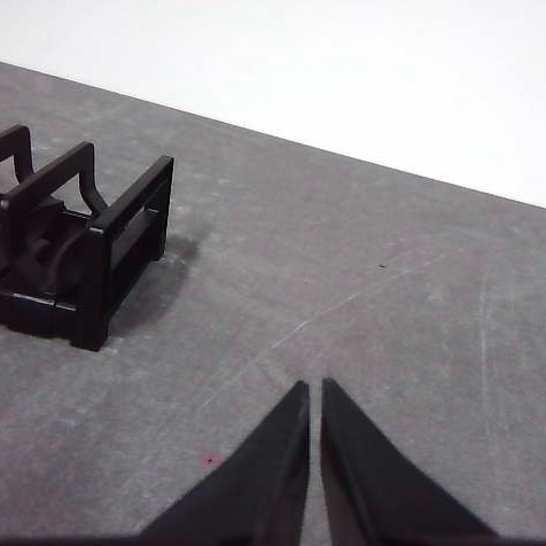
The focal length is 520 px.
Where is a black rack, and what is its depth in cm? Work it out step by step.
Position in the image: (30, 264)
Opposite edges: (23, 332), (60, 156)
Size in the image = √((60 − 23)² + (332 − 156)²) = 180 px
Real size ≈ 10.8 cm
Depth = focal length × real size / size in the image = 520 × 10.8 / 180 = 31.2 cm
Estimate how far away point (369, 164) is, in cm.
70.8
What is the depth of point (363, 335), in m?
0.370
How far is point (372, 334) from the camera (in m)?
0.374
